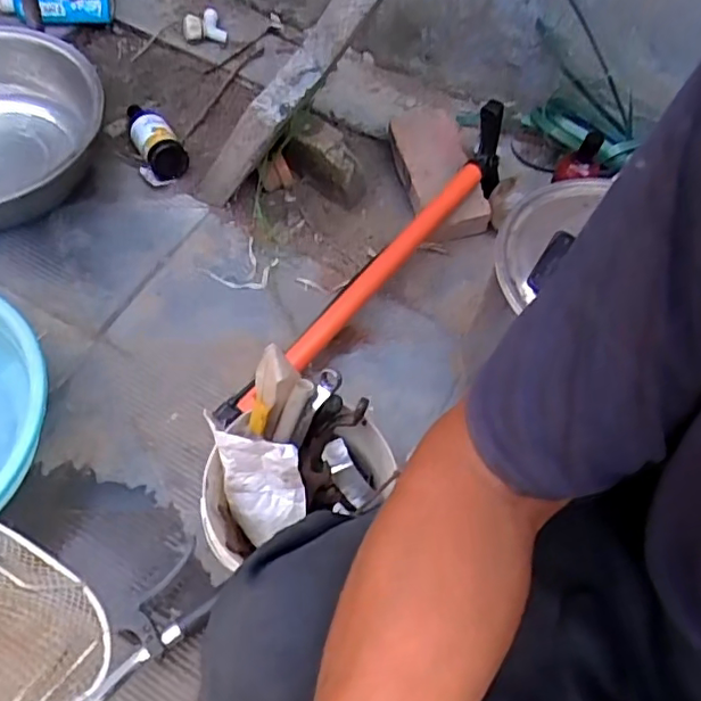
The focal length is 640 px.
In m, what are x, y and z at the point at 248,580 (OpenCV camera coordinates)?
(-0.056, 0.126, 0.348)

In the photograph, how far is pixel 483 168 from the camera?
1004mm

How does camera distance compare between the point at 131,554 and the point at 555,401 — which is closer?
the point at 555,401

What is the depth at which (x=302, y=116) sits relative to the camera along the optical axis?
974mm

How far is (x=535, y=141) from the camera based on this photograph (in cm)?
110.3

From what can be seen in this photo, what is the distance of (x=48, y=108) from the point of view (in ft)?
3.52

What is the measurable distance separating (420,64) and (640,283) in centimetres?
102.9

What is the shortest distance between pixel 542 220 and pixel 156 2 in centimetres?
91.1

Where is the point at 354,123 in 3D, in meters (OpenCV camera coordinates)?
(0.007, -0.418, 1.171)

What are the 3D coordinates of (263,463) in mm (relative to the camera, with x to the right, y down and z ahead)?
(-88, 114, 641)

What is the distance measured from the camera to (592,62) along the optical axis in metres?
0.97

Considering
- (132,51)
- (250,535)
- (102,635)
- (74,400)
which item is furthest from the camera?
(132,51)

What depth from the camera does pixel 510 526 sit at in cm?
31.5

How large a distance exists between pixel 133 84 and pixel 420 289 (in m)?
0.65

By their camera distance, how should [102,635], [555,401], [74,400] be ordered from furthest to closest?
1. [74,400]
2. [102,635]
3. [555,401]

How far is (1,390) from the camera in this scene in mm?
874

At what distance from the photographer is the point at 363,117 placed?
116.9cm

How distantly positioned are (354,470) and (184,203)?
562 mm

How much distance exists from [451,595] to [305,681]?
0.09 metres

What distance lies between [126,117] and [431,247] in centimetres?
59.5

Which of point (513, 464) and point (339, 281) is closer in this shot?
point (513, 464)

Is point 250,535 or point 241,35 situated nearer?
point 250,535

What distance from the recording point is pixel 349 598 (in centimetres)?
30.5
